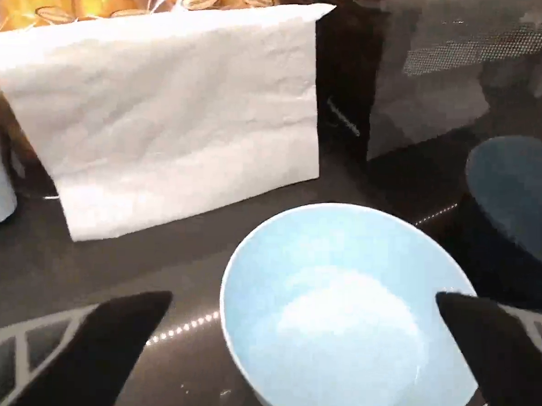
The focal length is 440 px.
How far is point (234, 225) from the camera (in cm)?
27.4
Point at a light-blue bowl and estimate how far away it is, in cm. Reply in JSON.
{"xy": [341, 343], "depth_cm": 22.8}
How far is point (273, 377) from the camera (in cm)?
21.1
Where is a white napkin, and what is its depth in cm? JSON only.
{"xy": [167, 117], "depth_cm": 24.1}
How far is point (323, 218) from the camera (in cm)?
23.6
